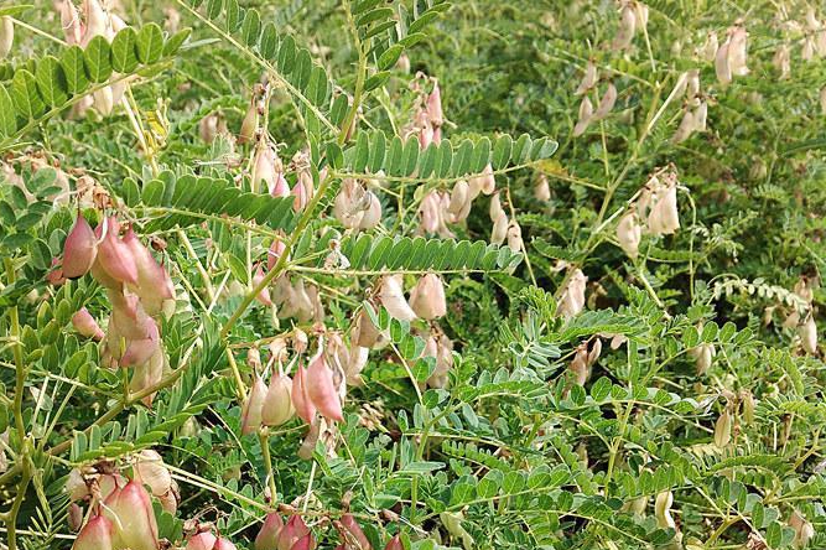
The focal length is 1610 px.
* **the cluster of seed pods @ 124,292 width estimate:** 3.3 cm
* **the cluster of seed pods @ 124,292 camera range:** 49.7 cm
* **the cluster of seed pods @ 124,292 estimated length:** 6.1 cm
